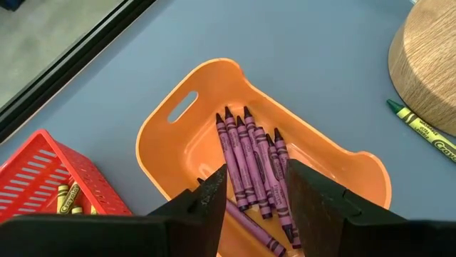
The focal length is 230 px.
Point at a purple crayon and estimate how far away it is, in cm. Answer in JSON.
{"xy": [255, 175], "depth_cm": 19.1}
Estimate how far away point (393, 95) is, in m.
0.197
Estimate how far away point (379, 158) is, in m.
0.184
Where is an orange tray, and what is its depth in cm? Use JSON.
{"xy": [179, 154], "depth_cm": 21.7}
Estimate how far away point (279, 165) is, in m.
0.191
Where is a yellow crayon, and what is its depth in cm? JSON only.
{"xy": [68, 202], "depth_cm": 22.4}
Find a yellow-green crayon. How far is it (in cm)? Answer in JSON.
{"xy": [442, 143], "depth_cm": 17.2}
